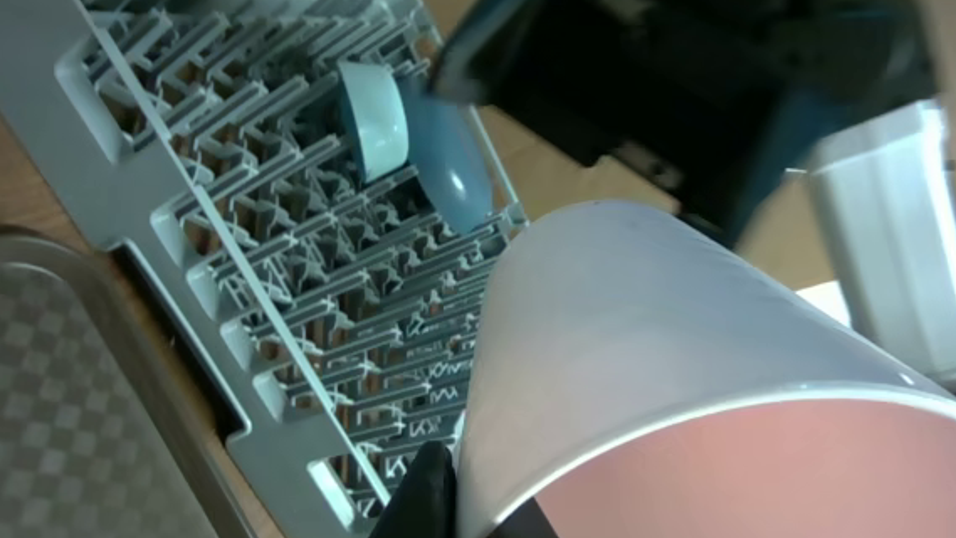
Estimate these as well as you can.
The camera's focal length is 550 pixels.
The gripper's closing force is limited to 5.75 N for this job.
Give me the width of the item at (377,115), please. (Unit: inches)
2.3
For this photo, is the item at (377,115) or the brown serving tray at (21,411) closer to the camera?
brown serving tray
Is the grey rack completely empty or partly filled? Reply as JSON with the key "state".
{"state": "partly filled"}
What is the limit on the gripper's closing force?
5.75 N
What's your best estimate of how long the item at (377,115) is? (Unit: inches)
4.1
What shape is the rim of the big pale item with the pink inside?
Round and curved
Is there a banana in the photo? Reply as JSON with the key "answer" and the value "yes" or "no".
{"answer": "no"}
